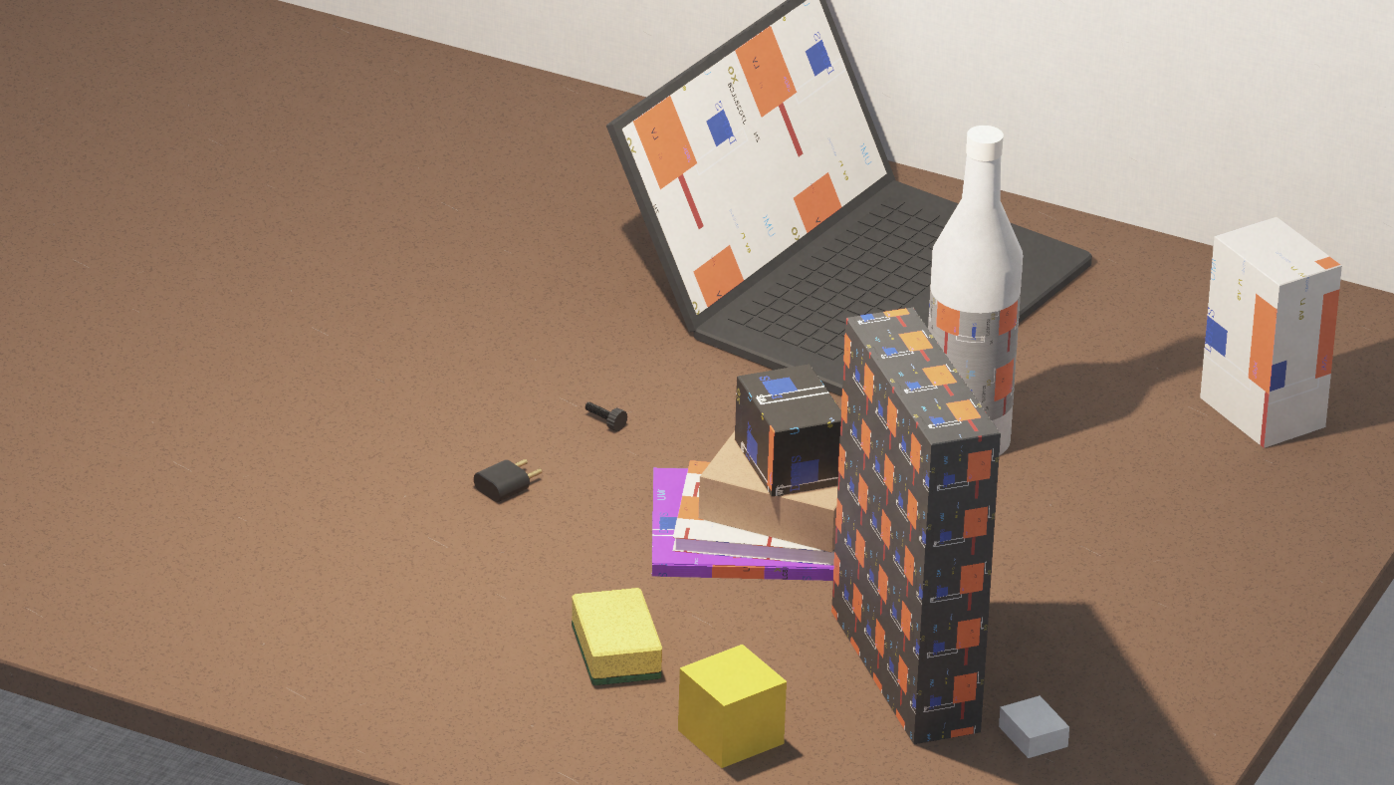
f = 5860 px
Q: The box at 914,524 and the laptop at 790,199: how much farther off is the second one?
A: about 69cm
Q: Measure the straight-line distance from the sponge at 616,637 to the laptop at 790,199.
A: about 68cm
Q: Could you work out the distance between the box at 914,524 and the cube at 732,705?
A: about 20cm
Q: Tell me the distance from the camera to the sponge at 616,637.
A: about 471cm
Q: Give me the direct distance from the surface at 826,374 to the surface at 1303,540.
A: about 46cm
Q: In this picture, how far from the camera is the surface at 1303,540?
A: about 491cm
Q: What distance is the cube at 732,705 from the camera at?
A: about 459cm
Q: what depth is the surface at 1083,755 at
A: about 464cm
